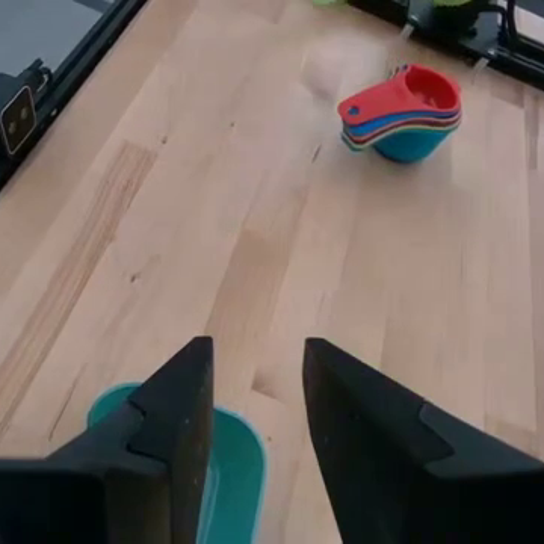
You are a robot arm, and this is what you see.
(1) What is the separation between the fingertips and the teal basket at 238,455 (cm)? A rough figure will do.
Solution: 21 centimetres.
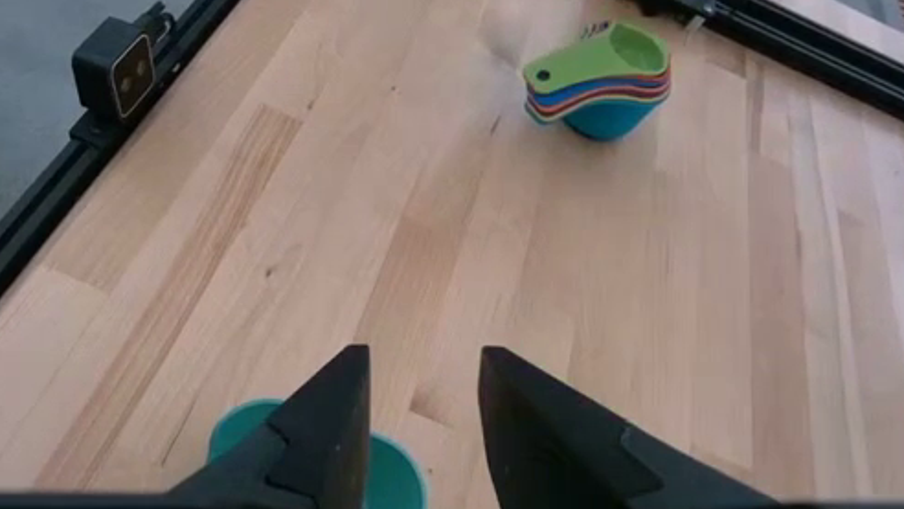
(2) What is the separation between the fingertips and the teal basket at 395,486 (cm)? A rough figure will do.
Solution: 21 centimetres.
